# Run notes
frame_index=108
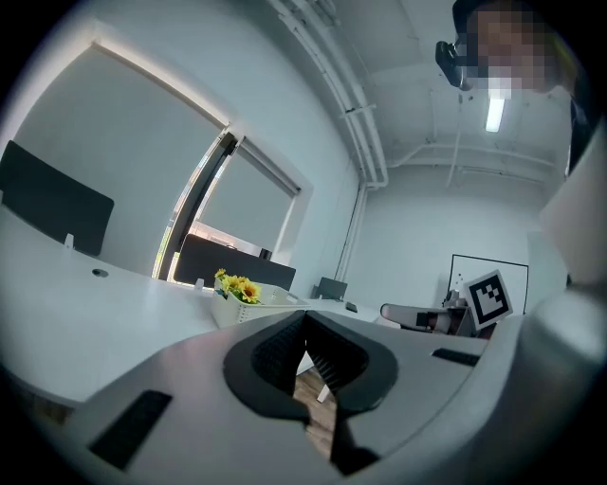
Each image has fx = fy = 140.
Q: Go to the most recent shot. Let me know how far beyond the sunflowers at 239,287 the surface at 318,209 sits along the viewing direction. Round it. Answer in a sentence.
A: From the camera, the surface at 318,209 is more distant than the sunflowers at 239,287 by 3 ft.
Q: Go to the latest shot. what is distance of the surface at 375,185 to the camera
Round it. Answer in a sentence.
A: The distance from the camera to the surface at 375,185 is 7 ft.
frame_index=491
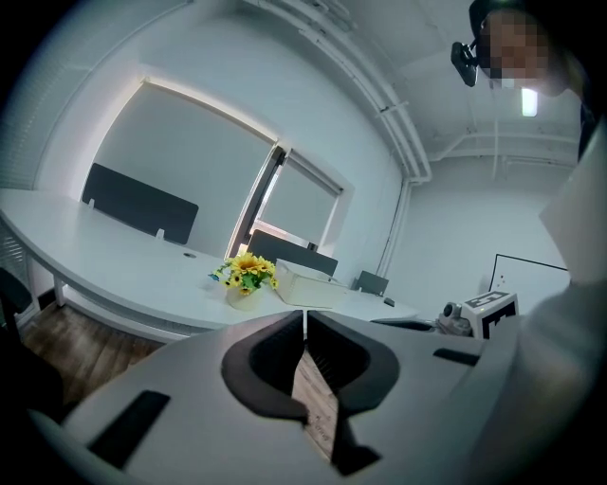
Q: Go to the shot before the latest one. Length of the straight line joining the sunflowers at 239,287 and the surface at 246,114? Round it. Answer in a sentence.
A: A straight line from the sunflowers at 239,287 to the surface at 246,114 would be 3 ft long.
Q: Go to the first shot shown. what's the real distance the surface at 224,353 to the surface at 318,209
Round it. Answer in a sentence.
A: The actual distance between the surface at 224,353 and the surface at 318,209 is close to 5 ft.
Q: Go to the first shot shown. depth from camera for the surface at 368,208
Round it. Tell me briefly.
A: The scene depth at the surface at 368,208 is 8 ft.
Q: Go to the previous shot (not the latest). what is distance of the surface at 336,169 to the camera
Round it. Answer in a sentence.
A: From where the picture was taken, the surface at 336,169 is about 5 ft away.
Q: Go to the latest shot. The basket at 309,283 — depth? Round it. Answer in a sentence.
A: The z-distance from the camera to the basket at 309,283 is 2 ft.
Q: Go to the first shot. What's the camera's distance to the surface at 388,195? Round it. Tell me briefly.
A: The surface at 388,195 is at a depth of 7 ft.
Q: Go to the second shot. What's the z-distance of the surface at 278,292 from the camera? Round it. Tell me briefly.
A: The scene depth at the surface at 278,292 is 2 ft.
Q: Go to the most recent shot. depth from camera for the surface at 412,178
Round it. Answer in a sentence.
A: Looking through the camera, the surface at 412,178 is about 6 ft away.
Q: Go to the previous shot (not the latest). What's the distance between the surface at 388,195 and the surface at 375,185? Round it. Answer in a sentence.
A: As the crow flies, the surface at 388,195 to the surface at 375,185 is 1 ft.
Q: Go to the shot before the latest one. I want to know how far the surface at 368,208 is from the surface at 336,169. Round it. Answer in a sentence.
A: A straight line from the surface at 368,208 to the surface at 336,169 would be 3 ft long.
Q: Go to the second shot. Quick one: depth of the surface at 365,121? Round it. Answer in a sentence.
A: The distance between the lens and the surface at 365,121 is 4 ft.
